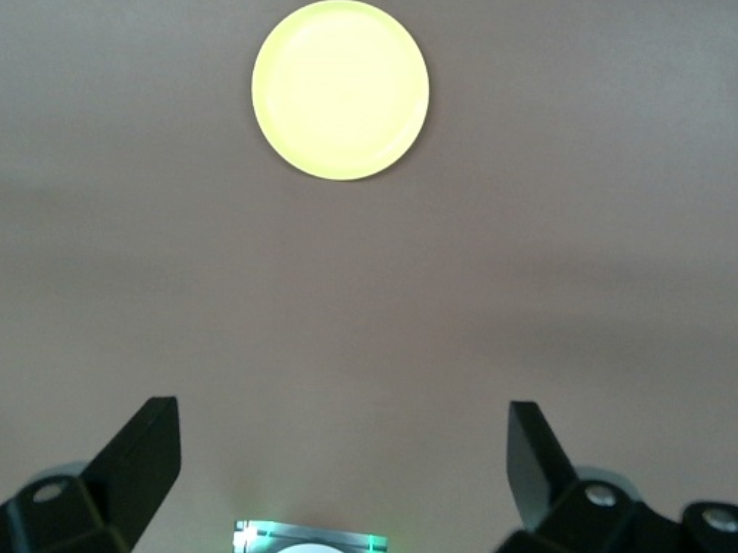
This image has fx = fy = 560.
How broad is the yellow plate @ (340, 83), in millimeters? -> 185 millimeters
